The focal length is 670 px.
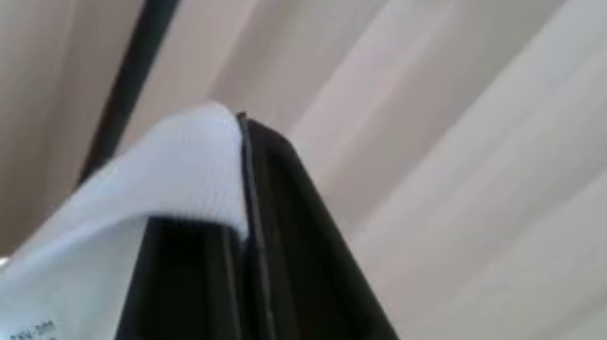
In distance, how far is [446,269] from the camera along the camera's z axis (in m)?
1.04

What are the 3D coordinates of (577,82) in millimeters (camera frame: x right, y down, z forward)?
(292, -95, 794)

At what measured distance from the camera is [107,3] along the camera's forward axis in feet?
2.77

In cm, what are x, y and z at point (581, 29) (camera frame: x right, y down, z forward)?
(28.0, -14.4, 75.0)

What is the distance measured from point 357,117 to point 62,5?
0.42m

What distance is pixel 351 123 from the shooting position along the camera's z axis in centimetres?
89.8

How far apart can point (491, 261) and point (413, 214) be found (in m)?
0.14

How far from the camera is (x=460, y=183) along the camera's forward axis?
3.016 feet

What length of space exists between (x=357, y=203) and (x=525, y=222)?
217mm

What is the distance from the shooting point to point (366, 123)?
2.935 feet

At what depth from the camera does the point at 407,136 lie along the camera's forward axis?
0.89 meters

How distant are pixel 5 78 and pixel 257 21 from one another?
1.260 feet

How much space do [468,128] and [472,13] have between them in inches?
5.99

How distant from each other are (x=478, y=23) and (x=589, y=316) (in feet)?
1.73

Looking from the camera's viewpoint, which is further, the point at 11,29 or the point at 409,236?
the point at 409,236

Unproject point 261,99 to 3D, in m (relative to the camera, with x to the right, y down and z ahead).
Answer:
(-0.058, -0.094, 0.903)

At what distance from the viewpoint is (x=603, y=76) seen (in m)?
0.79

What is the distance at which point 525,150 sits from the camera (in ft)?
2.85

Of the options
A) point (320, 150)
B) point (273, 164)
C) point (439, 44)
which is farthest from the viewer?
point (320, 150)

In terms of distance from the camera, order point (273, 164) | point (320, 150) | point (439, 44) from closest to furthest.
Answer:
point (273, 164) < point (439, 44) < point (320, 150)

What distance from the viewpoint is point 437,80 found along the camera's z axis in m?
0.83

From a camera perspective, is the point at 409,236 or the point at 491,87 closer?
the point at 491,87
